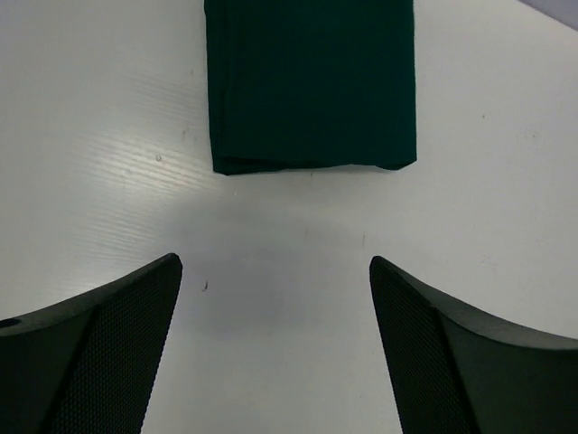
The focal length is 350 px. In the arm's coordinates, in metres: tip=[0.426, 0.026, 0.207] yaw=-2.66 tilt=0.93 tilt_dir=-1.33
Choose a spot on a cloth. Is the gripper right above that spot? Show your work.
Cloth: pixel (312, 77)
Where the gripper would land: (221, 239)
Error right in the image ≈ 0.065 m
Error up in the image ≈ 0.137 m
Image right, in the arm's axes = (cos(yaw), sin(yaw)) = (cos(-2.66), sin(-2.66)) = (-0.886, -0.463)
Image up, in the arm's axes = (-sin(yaw), cos(yaw)) = (0.463, -0.886)
Move = error right × image right + error up × image up = 0.065 × (-0.886, -0.463) + 0.137 × (0.463, -0.886) = (0.006, -0.151) m
Goal = tip + move = (0.426, 0.026) + (0.006, -0.151) = (0.432, -0.125) m
Distance to move = √(0.006² + (-0.151)²) = 0.151 m
Lined up (within 0.02 m)? 0.151 ≥ 0.02, so no
